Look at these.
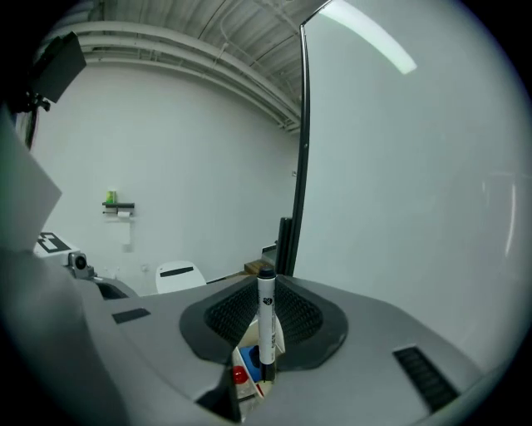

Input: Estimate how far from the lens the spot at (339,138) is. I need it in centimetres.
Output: About 13.7 cm
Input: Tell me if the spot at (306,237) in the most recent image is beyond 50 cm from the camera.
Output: Nope
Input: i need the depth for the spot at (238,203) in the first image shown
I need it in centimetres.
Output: About 158.9 cm
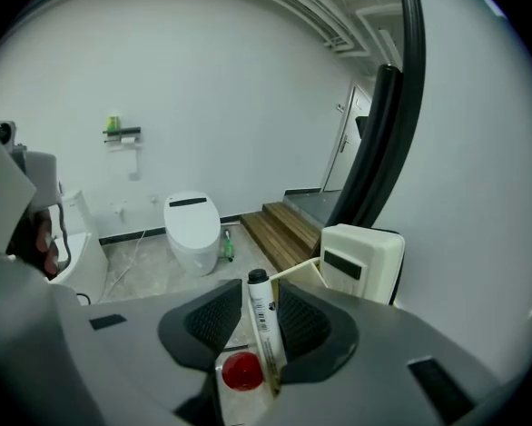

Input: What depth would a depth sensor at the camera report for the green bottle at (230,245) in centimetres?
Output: About 126.2 cm
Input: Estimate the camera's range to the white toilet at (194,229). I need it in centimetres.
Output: About 81.5 cm
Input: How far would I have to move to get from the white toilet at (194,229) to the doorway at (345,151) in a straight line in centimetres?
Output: About 259.8 cm
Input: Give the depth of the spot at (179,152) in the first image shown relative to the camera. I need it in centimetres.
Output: About 105.2 cm
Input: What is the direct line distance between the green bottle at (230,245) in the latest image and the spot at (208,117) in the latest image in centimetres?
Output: About 117.2 cm
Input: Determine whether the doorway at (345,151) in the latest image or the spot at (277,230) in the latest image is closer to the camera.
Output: The spot at (277,230) in the latest image
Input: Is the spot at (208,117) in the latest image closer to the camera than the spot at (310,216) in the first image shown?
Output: Nope
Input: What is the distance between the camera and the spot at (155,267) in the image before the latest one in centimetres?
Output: About 97.2 cm
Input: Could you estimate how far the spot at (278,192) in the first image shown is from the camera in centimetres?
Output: About 208.2 cm
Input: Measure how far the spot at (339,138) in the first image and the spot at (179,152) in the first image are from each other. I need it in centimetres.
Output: About 142.2 cm
